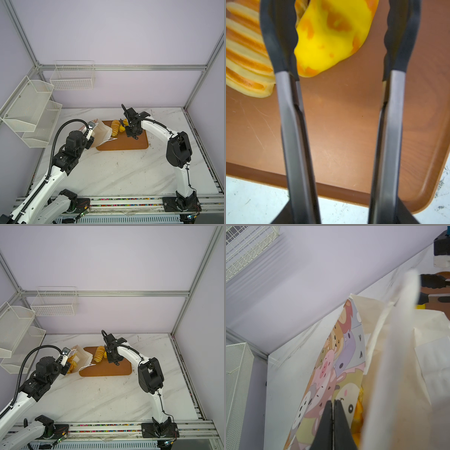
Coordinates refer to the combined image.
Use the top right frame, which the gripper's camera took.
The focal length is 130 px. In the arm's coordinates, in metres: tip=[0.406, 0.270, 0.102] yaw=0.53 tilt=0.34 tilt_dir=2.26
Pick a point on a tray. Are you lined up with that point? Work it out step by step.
Tray: at (340, 120)
Spot straight below the gripper: (344, 140)
Offset right in the picture ≈ -0.005 m
Offset up in the picture ≈ 0.026 m
Picture right, in the arm's axes = (cos(yaw), sin(yaw)) = (cos(0.53), sin(0.53)) = (0.863, 0.506)
Picture up, in the arm's axes = (-sin(yaw), cos(yaw)) = (-0.506, 0.863)
Move = offset right × picture right + offset up × picture up = -0.005 × (0.863, 0.506) + 0.026 × (-0.506, 0.863) = (-0.017, 0.020) m
Target = tip + move = (0.406, 0.270) + (-0.017, 0.020) = (0.389, 0.290) m
Distance to move = √((-0.017)² + 0.020²) = 0.026 m
Lined up (within 0.02 m)? 0.026 ≥ 0.02, so no
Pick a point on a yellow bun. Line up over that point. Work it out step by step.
Yellow bun: at (332, 36)
Spot straight below the gripper: (344, 140)
Offset right in the picture ≈ -0.010 m
Offset up in the picture ≈ 0.109 m
Picture right, in the arm's axes = (cos(yaw), sin(yaw)) = (cos(0.53), sin(0.53)) = (0.863, 0.506)
Picture up, in the arm's axes = (-sin(yaw), cos(yaw)) = (-0.506, 0.863)
Move = offset right × picture right + offset up × picture up = -0.010 × (0.863, 0.506) + 0.109 × (-0.506, 0.863) = (-0.064, 0.089) m
Target = tip + move = (0.406, 0.270) + (-0.064, 0.089) = (0.342, 0.359) m
Distance to move = √((-0.064)² + 0.089²) = 0.110 m
Lined up before the move (within 0.02 m)? 0.110 ≥ 0.02, so no
